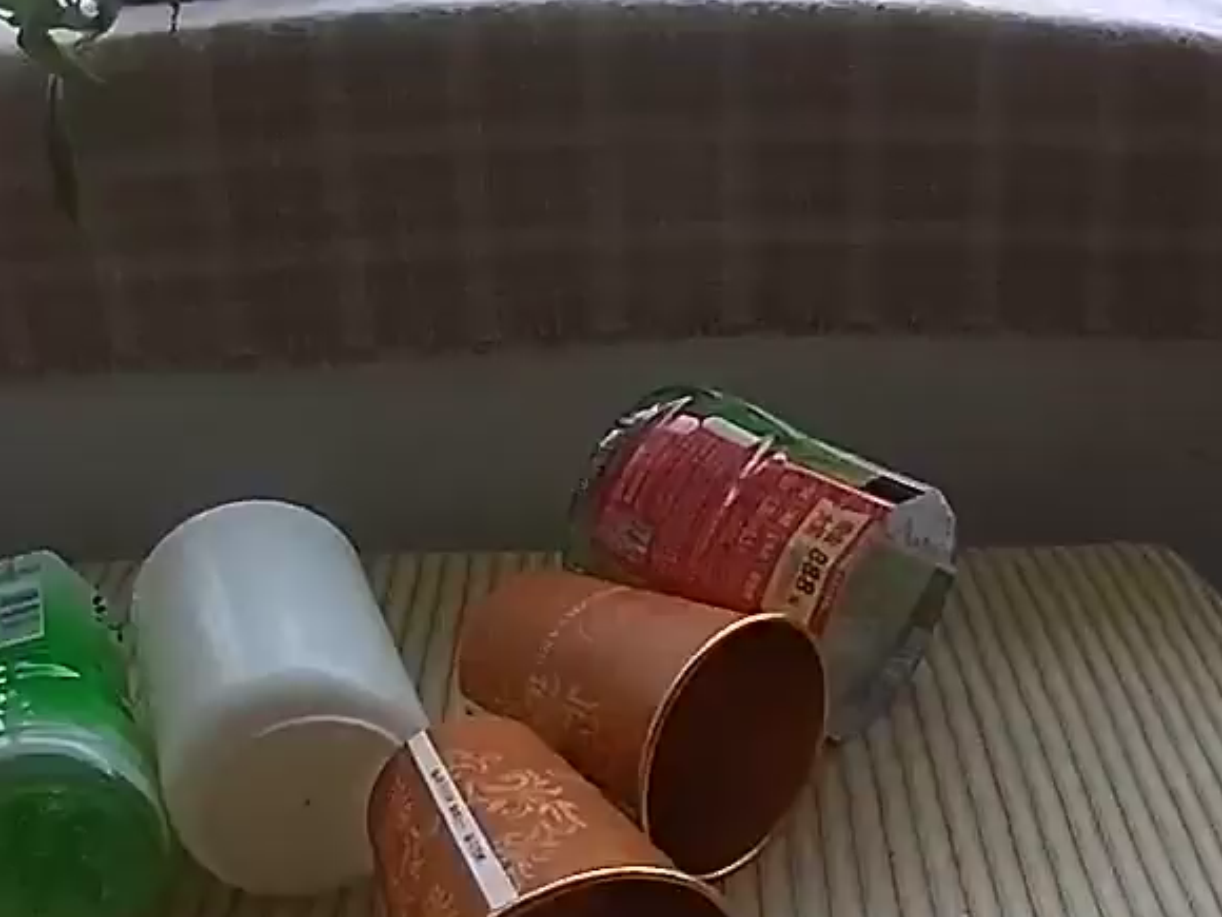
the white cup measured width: 6.6 cm.
